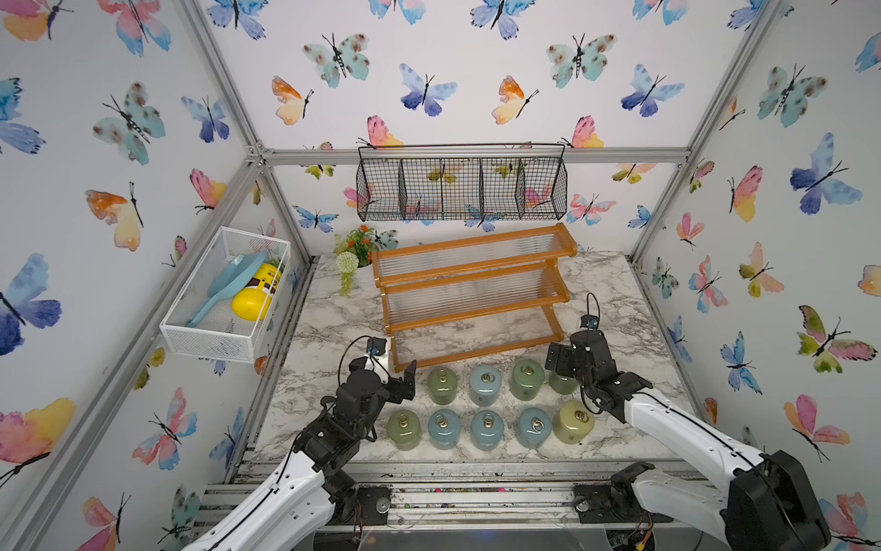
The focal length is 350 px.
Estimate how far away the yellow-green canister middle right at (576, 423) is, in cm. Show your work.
Real size ≈ 7.7 cm
Endpoints: (559, 417), (592, 429)
Size in the image = √((592 − 559)² + (429 − 417)²) = 35 px
Distance from the camera = focal length × real size ÷ size in the image = 350 × 7.7 ÷ 35 = 77.0 cm
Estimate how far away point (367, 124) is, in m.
0.91
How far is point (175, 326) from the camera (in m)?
0.59
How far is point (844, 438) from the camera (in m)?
0.59
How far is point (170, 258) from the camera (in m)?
0.71
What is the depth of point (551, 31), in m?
0.76
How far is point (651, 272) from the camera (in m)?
1.19
